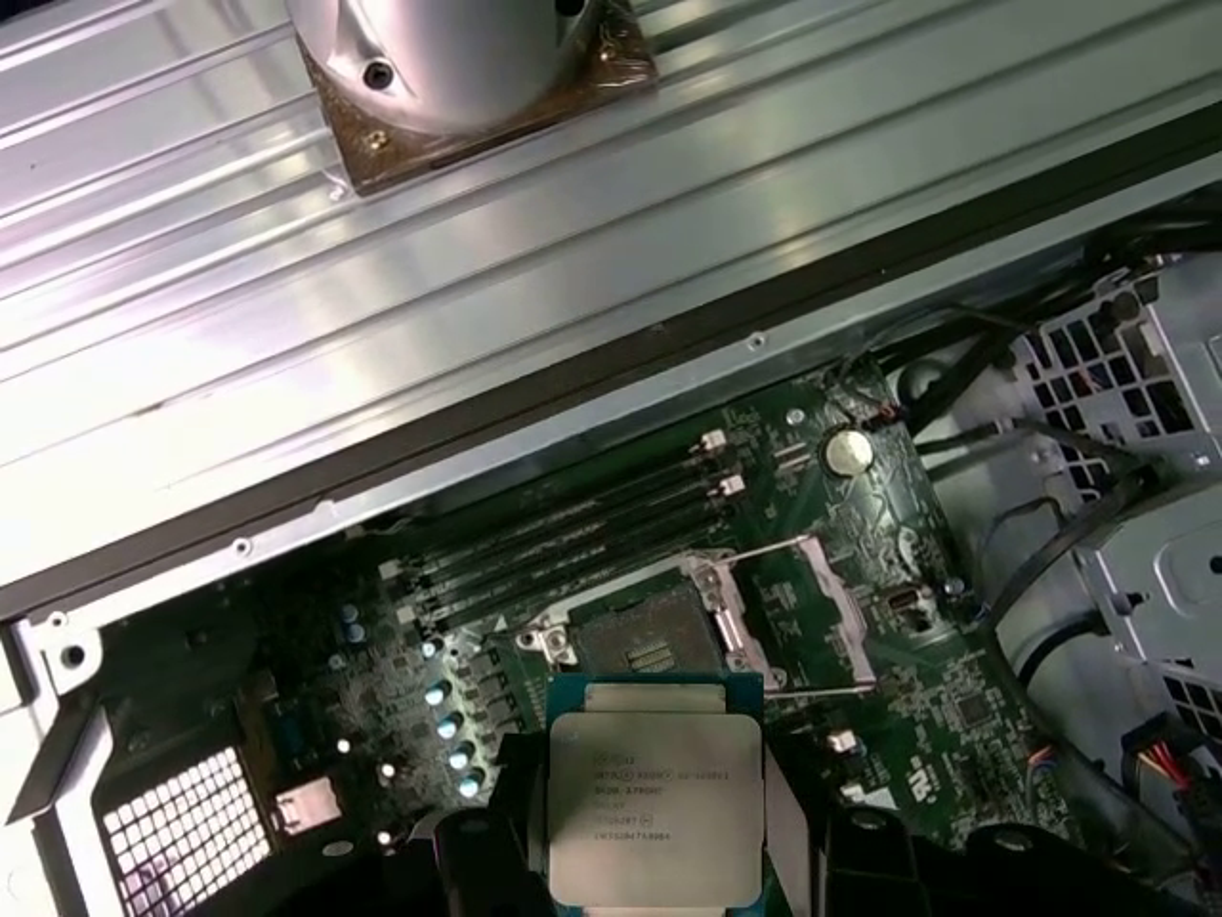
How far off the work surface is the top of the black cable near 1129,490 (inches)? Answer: 3.8 inches
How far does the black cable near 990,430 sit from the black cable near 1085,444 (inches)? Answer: 1.7 inches
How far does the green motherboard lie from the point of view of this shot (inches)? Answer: 13.1 inches
